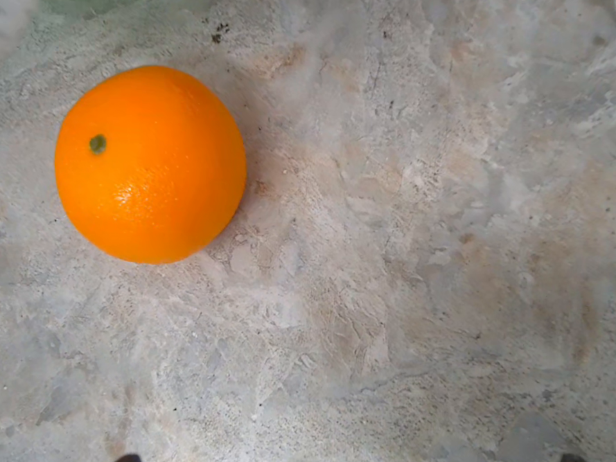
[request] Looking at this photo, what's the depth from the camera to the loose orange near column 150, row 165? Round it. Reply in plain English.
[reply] It's 18 cm away.
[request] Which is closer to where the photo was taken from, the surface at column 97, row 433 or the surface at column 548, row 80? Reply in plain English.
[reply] The surface at column 548, row 80 is the nearer one.
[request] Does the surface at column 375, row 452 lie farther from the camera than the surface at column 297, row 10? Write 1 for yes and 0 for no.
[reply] 0
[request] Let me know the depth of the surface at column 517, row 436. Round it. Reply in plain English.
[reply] The camera is 17 cm from the surface at column 517, row 436.
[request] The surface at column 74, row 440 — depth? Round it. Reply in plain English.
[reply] The surface at column 74, row 440 sits about 23 cm away.
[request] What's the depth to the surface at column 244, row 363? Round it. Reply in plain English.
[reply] 21 cm, roughly.
